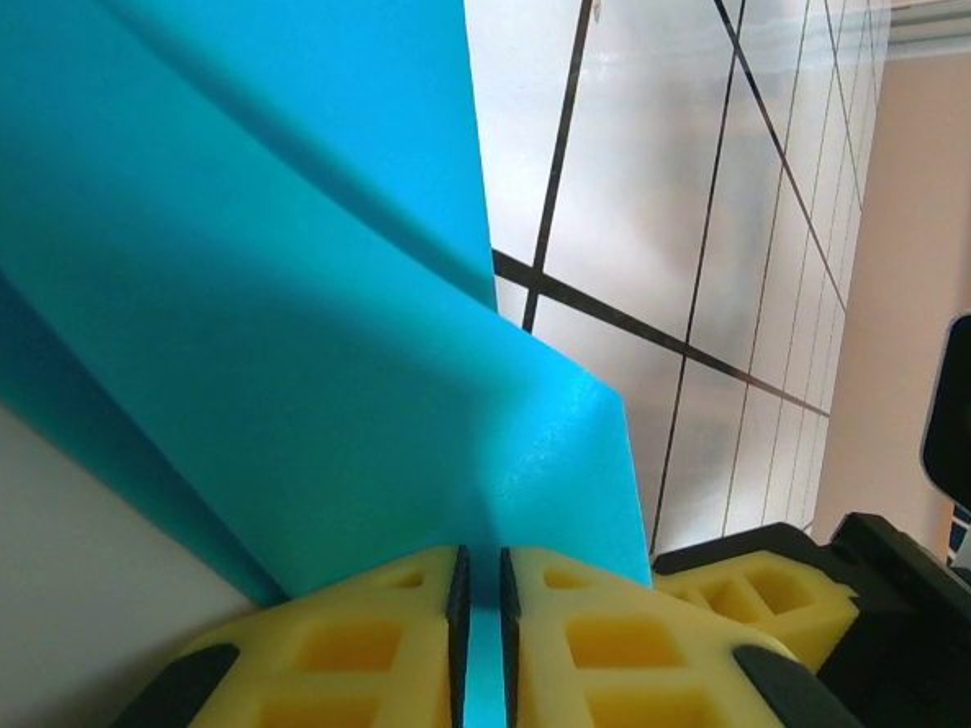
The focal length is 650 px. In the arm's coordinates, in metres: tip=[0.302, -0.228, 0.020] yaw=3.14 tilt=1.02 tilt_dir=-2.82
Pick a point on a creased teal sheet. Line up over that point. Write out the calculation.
Creased teal sheet: pixel (341, 396)
Spot straight below the gripper: (484, 574)
Error right in the image ≈ -0.021 m
Error up in the image ≈ 0.032 m
Image right, in the arm's axes = (cos(yaw), sin(yaw)) = (cos(3.14), sin(3.14)) = (-1.000, 0.002)
Image up, in the arm's axes = (-sin(yaw), cos(yaw)) = (-0.002, -1.000)
Move = error right · image right + error up · image up = -0.021 · (-1.000, 0.002) + 0.032 · (-0.002, -1.000) = (0.021, -0.032) m
Target = tip + move = (0.302, -0.228) + (0.021, -0.032) = (0.323, -0.260) m
Distance to move = √(0.021² + (-0.032)²) = 0.038 m
Lined up already (within 0.02 m)? 0.038 ≥ 0.02, so no
